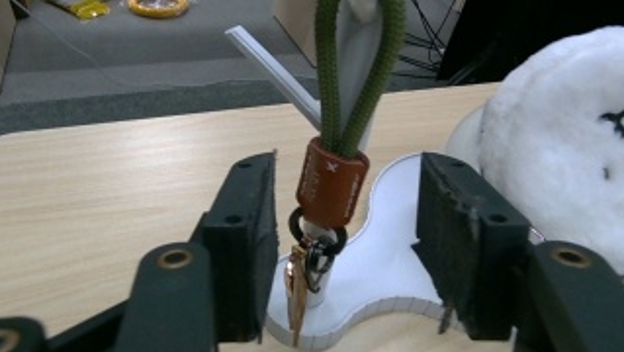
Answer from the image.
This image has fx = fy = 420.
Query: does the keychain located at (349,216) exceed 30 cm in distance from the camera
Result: No.
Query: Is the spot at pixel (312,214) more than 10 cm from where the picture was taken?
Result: Yes.
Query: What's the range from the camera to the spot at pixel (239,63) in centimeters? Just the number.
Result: 175.4
